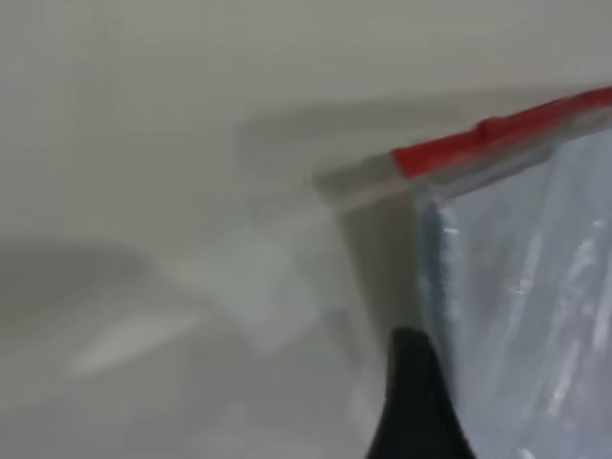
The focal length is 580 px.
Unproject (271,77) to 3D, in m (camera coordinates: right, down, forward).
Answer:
(-0.015, -0.056, 0.206)

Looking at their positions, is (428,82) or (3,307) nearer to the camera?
(3,307)

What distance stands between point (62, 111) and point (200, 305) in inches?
2.76

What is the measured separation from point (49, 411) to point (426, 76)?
0.182 meters

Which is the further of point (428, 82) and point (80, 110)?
point (428, 82)

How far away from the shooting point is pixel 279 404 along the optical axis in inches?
7.60

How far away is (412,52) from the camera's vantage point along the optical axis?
0.238m

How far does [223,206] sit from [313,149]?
4.1cm

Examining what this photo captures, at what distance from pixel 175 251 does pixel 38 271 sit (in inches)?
1.52

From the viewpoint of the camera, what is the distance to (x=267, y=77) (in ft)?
0.674

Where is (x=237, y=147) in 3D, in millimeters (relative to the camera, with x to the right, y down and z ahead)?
(-25, -30, 198)

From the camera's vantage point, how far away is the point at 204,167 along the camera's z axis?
0.628ft

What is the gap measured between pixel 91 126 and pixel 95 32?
0.097 ft

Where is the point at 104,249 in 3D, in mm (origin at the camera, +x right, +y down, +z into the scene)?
(-61, 4, 173)

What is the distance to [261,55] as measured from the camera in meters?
0.205

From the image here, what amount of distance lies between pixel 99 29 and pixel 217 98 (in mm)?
40

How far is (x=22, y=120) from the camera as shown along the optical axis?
0.166 meters

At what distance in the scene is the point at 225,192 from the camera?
0.194m

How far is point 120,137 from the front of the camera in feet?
0.585

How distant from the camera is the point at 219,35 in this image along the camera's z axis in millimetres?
199
